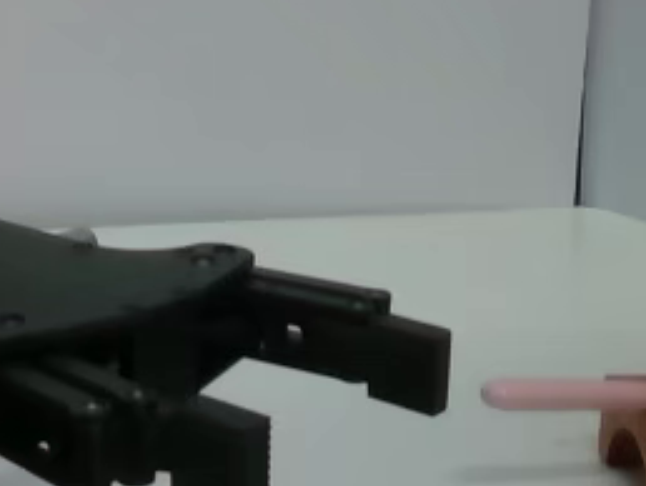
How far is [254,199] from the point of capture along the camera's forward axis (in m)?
0.927

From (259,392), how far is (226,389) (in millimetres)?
13

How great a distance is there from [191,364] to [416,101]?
1.993 ft

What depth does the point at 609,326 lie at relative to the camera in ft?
2.325

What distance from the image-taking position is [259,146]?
3.014ft

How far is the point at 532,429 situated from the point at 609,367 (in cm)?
9.7

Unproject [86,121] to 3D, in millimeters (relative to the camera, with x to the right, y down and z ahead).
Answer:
(-136, -70, 875)

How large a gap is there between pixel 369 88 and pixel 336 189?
66 mm

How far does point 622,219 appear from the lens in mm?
984

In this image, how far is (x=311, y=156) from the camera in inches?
36.80

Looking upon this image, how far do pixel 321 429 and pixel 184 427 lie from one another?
0.823ft

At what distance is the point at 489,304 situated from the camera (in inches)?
29.26

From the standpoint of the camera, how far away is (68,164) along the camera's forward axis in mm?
877

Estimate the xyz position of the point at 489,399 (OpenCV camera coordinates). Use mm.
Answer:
(52, 49, 470)

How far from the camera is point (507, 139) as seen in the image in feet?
3.228

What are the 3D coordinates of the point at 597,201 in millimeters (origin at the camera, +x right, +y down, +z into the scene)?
(184, -28, 1010)

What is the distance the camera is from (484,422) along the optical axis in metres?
0.561

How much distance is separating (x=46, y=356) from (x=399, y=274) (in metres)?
0.493
